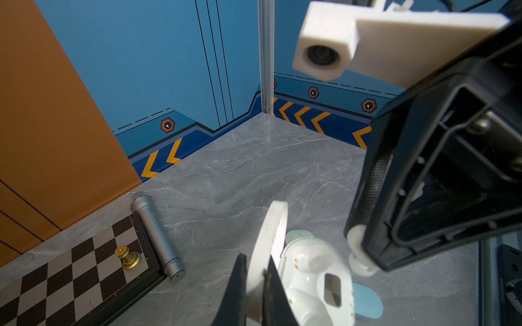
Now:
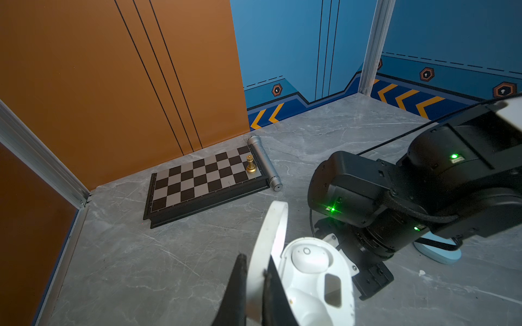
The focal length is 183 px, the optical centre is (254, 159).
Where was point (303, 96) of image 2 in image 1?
[204, 125]
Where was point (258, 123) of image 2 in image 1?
[153, 169]
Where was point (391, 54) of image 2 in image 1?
[282, 74]
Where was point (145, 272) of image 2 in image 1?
out of view
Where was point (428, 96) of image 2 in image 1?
[319, 112]
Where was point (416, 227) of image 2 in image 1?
moved
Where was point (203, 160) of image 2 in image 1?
[45, 268]
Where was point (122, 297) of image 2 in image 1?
out of view
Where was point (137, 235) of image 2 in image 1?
out of view
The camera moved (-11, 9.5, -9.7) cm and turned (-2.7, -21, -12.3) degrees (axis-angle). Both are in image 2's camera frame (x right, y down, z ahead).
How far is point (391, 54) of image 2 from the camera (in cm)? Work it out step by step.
Same point in image 1: (282, 74)
Lens distortion: small, but non-square pixels can throw off triangulation
Depth ≈ 73.3 cm
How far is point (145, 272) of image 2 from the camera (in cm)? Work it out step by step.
Same point in image 1: out of view, so can't triangulate
Depth ≈ 37.7 cm
